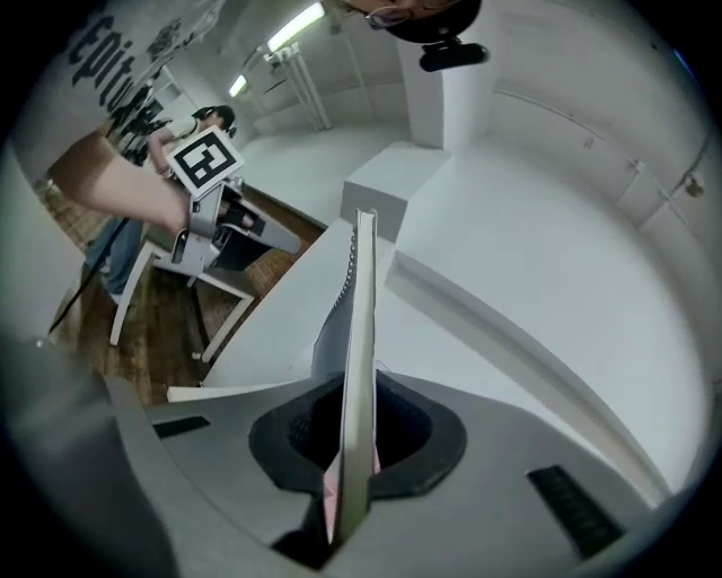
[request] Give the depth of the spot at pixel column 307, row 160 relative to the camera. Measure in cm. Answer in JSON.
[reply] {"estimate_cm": 157.8}
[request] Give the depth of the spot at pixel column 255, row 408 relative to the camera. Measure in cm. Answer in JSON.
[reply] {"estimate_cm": 5.3}
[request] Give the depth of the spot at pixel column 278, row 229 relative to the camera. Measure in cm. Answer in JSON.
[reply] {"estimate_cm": 19.4}
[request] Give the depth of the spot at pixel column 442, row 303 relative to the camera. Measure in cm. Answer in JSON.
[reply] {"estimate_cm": 81.2}
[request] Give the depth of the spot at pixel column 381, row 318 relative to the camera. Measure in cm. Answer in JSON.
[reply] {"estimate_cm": 86.0}
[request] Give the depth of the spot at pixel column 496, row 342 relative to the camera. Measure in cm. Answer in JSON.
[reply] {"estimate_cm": 66.9}
